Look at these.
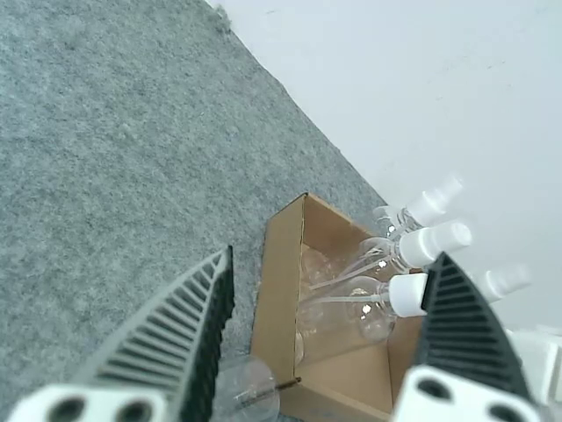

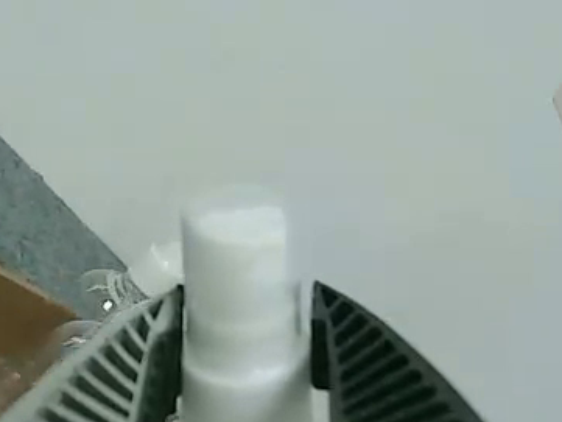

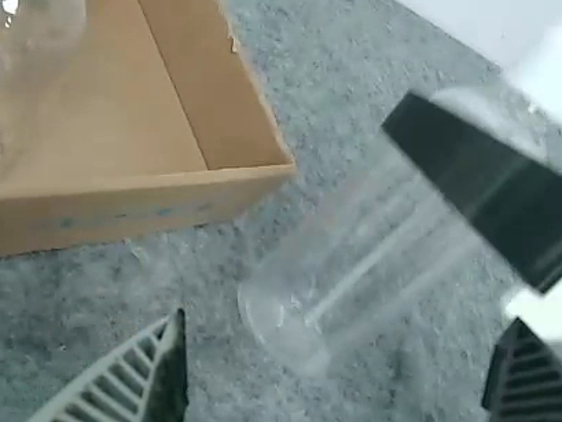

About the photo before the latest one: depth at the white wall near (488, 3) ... 0.500 metres
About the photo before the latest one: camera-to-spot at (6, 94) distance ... 0.514 metres
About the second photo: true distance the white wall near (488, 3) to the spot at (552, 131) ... 0.113 metres
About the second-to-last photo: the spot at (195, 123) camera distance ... 0.525 metres
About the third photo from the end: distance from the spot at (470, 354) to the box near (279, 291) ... 0.240 metres
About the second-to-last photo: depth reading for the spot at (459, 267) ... 0.585 metres
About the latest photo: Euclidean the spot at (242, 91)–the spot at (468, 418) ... 0.212 metres
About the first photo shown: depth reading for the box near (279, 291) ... 0.321 metres
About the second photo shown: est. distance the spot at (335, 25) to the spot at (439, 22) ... 0.074 metres
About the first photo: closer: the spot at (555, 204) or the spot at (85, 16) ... the spot at (85, 16)
